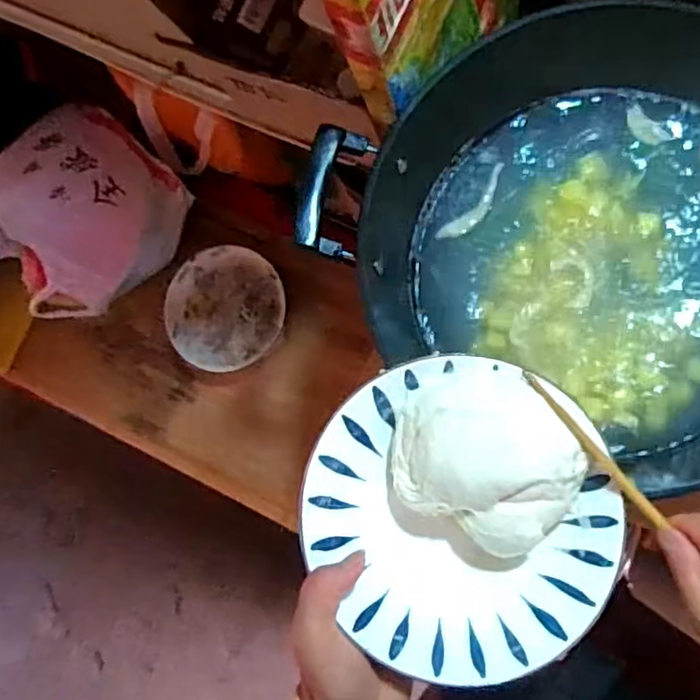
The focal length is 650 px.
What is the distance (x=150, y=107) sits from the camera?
0.965 meters

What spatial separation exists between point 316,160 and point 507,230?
0.175m

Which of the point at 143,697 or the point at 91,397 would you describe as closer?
the point at 91,397

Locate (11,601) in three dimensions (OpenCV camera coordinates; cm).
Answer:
(-86.2, 65.8, 176.3)

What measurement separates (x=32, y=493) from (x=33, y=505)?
0.030 meters

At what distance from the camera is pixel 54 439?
5.627ft

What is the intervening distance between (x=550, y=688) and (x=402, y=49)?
0.442 m

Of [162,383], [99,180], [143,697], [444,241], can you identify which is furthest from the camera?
[143,697]

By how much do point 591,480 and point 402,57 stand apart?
1.085 feet

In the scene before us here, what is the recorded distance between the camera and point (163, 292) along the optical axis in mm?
1012

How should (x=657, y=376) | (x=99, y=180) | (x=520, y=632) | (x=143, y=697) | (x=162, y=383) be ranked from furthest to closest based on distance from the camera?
(x=143, y=697) → (x=162, y=383) → (x=99, y=180) → (x=657, y=376) → (x=520, y=632)

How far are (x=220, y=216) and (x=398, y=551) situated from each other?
0.703 metres

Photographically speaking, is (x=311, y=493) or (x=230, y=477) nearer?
(x=311, y=493)

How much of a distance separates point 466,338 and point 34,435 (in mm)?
1483

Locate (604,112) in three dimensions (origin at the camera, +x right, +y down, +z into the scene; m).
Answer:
(0.226, -0.207, 0.562)

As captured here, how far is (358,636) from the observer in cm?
35.7

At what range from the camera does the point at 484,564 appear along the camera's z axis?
1.363 ft

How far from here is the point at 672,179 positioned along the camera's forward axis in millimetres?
535

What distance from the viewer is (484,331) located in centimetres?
55.9

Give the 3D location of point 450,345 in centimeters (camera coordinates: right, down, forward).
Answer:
(9.1, -0.2, 56.5)

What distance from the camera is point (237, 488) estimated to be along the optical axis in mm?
1014

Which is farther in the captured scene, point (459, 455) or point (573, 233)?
point (573, 233)

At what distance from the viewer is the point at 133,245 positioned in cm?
96.4
